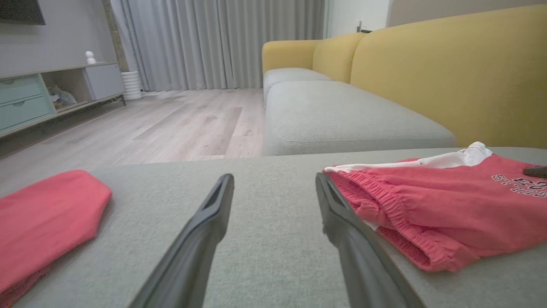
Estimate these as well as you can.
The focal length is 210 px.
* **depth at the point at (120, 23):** 2899 mm
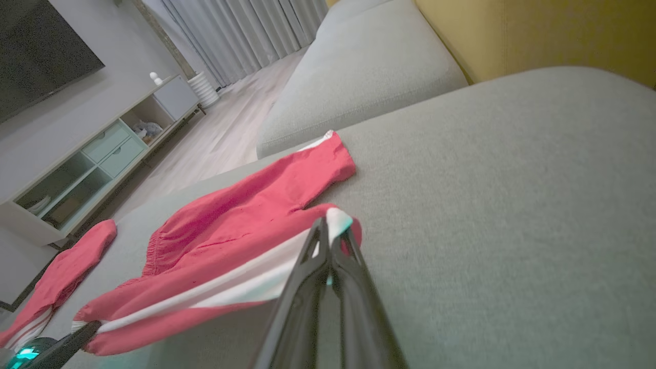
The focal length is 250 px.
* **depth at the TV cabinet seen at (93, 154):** 1830 mm
